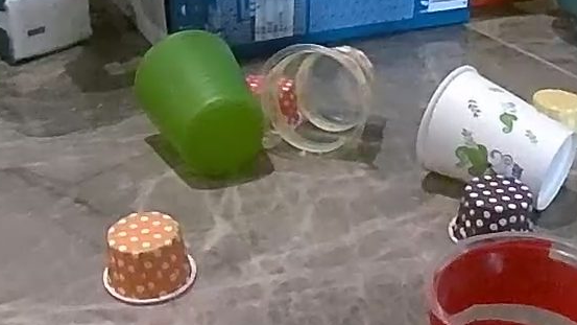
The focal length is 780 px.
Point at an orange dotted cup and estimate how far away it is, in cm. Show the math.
Position in the image: (150, 268)
Endpoints: (150, 212), (150, 303)
Span in the image = 303 − 212 = 91 px
True span ≈ 4.6 cm
Depth = focal length × true span / span in the image = 780 × 4.6 / 91 = 39.4 cm
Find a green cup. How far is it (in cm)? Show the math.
Position in the image: (196, 97)
Endpoints: (161, 132), (244, 78)
Span in the image = √((244 − 161)² + (132 − 78)²) = 99 px
True span ≈ 6.1 cm
Depth = focal length × true span / span in the image = 780 × 6.1 / 99 = 48.1 cm
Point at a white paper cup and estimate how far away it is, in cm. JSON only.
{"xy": [475, 125], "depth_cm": 44.7}
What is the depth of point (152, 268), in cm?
36.6
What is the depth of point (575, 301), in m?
0.301
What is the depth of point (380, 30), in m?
0.712
